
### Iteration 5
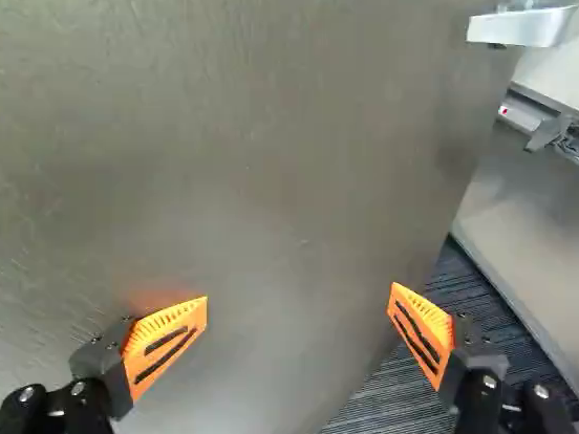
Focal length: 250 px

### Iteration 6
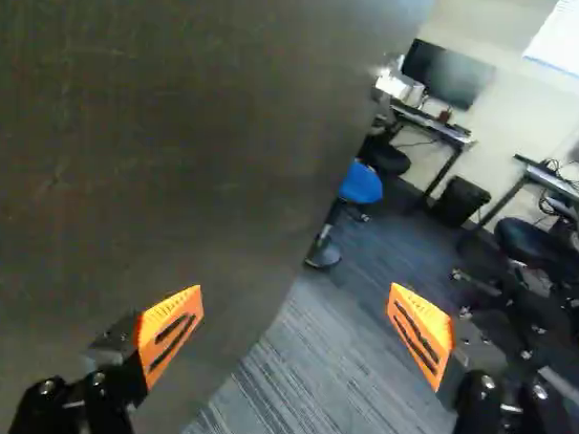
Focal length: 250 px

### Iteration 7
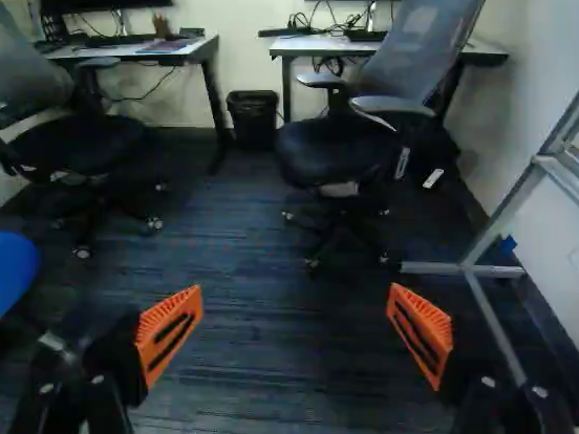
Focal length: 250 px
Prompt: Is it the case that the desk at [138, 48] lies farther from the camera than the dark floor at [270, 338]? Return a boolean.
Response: true

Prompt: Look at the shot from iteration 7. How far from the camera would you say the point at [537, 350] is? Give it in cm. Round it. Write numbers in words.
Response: ninety-three centimetres

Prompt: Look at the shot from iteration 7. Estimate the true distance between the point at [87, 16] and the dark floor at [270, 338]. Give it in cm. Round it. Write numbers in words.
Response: two hundred thirty-eight centimetres

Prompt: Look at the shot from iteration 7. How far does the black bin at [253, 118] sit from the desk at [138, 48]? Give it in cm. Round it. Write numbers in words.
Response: seventy-seven centimetres

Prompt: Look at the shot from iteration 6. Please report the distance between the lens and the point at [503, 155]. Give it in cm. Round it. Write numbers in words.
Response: two hundred twenty centimetres

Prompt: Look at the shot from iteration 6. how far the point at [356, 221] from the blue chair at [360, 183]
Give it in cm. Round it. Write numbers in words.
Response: eighty-five centimetres

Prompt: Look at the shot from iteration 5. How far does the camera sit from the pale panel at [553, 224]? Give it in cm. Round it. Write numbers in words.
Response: eighty-one centimetres

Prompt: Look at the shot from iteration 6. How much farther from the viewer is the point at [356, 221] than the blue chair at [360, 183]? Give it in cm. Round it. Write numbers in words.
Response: eighty centimetres

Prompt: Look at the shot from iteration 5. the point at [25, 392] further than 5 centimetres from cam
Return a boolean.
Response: true

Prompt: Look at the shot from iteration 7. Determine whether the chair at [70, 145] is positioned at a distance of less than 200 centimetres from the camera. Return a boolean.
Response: true

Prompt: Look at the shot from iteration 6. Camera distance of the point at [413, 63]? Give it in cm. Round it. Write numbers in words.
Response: two hundred thirty-eight centimetres

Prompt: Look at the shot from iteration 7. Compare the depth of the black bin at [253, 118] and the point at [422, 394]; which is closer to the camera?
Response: the point at [422, 394]

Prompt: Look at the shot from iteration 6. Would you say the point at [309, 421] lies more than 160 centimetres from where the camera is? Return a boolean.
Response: false

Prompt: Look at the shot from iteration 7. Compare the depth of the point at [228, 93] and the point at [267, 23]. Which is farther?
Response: the point at [228, 93]

